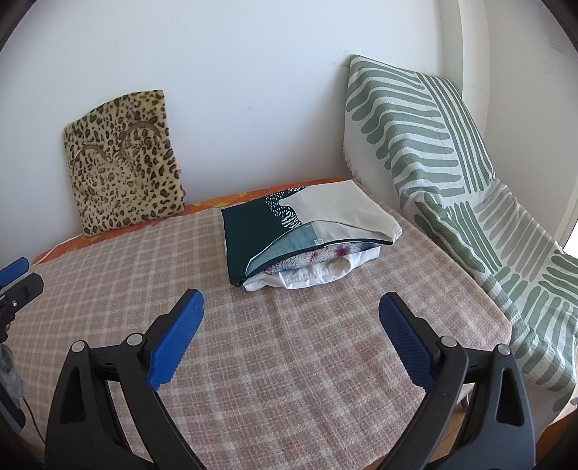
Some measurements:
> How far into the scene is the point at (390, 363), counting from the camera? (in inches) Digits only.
9.2
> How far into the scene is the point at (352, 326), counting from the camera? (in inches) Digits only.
11.2
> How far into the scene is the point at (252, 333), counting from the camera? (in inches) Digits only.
11.2
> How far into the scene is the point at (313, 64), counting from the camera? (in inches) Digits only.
21.5
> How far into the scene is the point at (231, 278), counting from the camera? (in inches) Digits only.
11.9
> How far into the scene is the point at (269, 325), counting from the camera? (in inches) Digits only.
11.5
